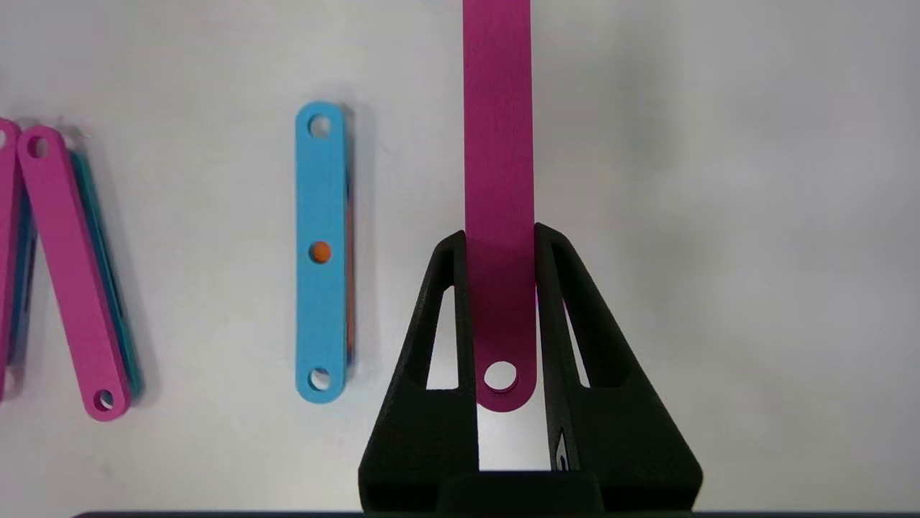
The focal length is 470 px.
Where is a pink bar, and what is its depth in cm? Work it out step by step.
Location: (497, 40)
Edges: (466, 206), (533, 204)
Size in pixels = sqrt((533 - 466)^2 + (206 - 204)^2) = 67 px
True size: about 1.8 cm
Depth = focal length * true size / size in pixels = 470 * 1.8 / 67 = 12.6 cm
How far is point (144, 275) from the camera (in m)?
0.206
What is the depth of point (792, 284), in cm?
17.8
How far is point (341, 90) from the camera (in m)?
0.197
